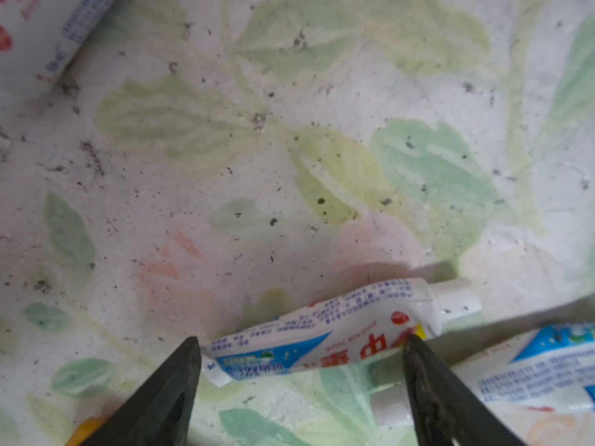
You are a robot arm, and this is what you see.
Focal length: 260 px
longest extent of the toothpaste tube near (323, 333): 10.5 cm
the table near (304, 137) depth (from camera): 8.9 cm
